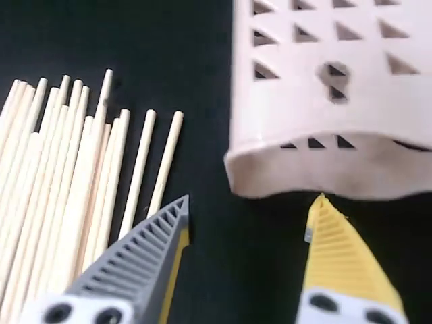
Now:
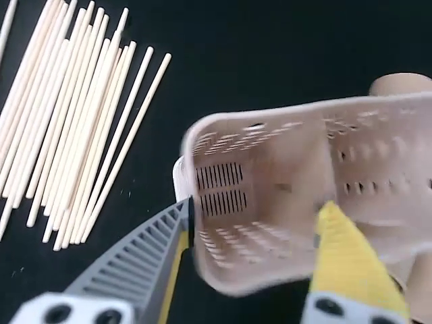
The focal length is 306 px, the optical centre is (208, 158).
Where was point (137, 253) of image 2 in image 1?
on the gripper
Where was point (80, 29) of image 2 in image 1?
[52, 114]
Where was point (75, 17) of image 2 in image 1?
[45, 102]
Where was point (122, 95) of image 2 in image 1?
[120, 188]
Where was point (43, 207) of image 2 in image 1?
out of view
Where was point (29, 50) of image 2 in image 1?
out of view
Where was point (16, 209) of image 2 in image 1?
out of view
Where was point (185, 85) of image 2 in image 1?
[213, 147]
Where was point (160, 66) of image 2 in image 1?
[170, 132]
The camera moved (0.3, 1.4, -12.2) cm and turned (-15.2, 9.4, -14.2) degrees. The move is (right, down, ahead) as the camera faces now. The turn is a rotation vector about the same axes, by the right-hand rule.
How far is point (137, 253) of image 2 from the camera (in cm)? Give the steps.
Same point in image 1: it moves with the camera, so can't triangulate
Estimated depth: about 9.4 cm
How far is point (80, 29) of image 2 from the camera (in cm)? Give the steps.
Same point in image 1: (52, 114)
Lens distortion: small
Without the rotation = (52, 114) rotated by (15.2, -9.4, 14.2) degrees = (-7, -38)
Shift in x = -7 - 80 = -87 px
Pixels from centre = -7 - 208 = -215 px
Depth = (focal length * move right - pixels from centre * move ahead) / shift = (306 * 0.3 - (-215) * (-12.2)) / (-87) = (91.8 - 2623) / (-87) = -2531.2 / (-87) = 29.1 cm
